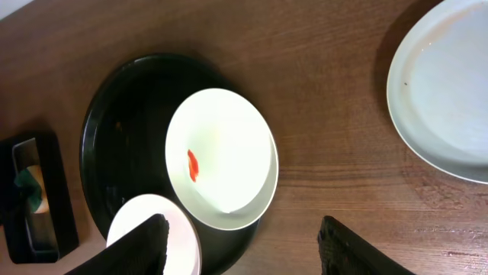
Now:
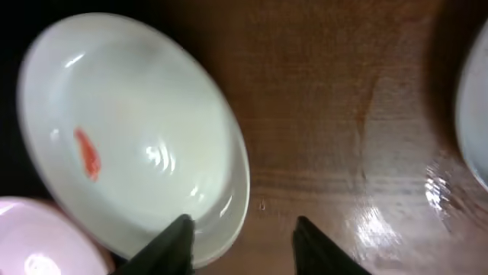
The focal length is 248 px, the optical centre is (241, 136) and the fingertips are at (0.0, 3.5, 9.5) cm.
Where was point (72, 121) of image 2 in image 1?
[187, 147]
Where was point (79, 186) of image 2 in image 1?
[187, 184]
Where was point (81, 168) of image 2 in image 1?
[188, 174]
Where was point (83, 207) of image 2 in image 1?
[188, 196]
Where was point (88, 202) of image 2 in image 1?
[191, 194]
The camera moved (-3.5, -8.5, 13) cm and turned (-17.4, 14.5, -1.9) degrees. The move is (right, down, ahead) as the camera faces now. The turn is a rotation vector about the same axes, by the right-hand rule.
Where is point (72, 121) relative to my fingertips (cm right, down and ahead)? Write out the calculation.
In image 1: (187, 147)
Lens distortion: small
Without the rotation = (187, 147) rotated by (17.4, -14.5, 1.9) degrees = (113, 64)
Shift in y = 64 - 121 = -57 px
Pixels from centre = 64 - 136 = -72 px
Depth = (focal length × move down - pixels from centre × move ahead) / shift = (248 × (-8.5) - (-72) × 13) / (-57) = (-2108 - (-936)) / (-57) = -1172 / (-57) = 20.6 cm
Right of the camera = (x - centre x) × depth / focal length = (72 - 241) × 20.6 / 248 = -14.0 cm
Down from the camera = (y - centre y) × depth / focal length = (121 - 136) × 20.6 / 248 = -1.2 cm
From the fingertips = (right, down, depth) - fingertips = (-14.0, -1.2, 20.6) - (0.0, 3.5, 9.5) = (-14.0, -4.7, 11.1) cm
Is that point where the fingertips would close? no
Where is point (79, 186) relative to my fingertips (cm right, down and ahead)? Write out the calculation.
In image 1: (187, 184)
Lens distortion: small
Without the rotation = (187, 184) rotated by (17.4, -14.5, 1.9) degrees = (116, 105)
Shift in y = 105 - 186 = -81 px
Pixels from centre = 105 - 136 = -31 px
Depth = (focal length × move down - pixels from centre × move ahead) / shift = (248 × (-8.5) - (-31) × 13) / (-81) = (-2108 - (-403)) / (-81) = -1705 / (-81) = 21.0 cm
Right of the camera = (x - centre x) × depth / focal length = (79 - 241) × 21.0 / 248 = -13.7 cm
Down from the camera = (y - centre y) × depth / focal length = (186 - 136) × 21.0 / 248 = 4.2 cm
From the fingertips = (right, down, depth) - fingertips = (-13.7, 4.2, 21.0) - (0.0, 3.5, 9.5) = (-13.7, 0.7, 11.5) cm
Is that point where the fingertips would close? no
